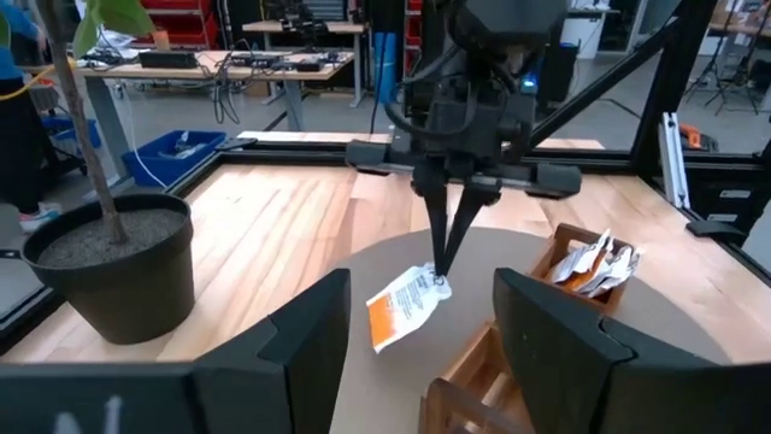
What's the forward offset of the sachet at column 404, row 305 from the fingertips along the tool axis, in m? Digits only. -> 0.18
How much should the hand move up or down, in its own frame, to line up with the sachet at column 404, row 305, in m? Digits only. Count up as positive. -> -0.12
